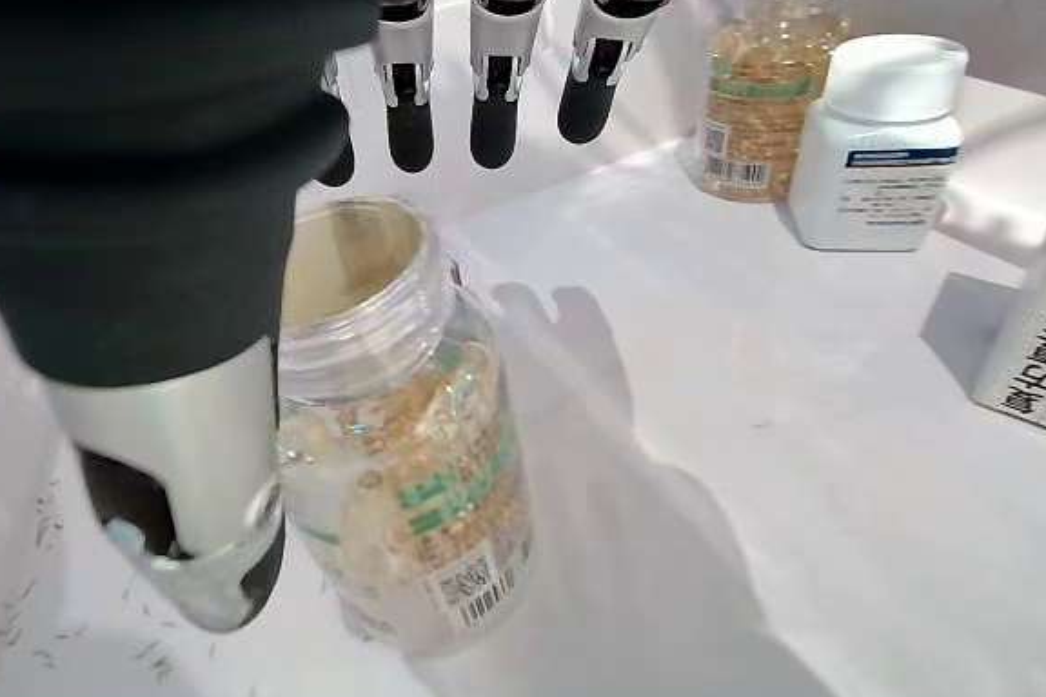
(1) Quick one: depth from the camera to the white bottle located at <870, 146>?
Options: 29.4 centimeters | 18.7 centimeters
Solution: 18.7 centimeters
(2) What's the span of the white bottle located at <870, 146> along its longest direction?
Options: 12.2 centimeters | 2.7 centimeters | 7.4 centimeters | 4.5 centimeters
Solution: 7.4 centimeters
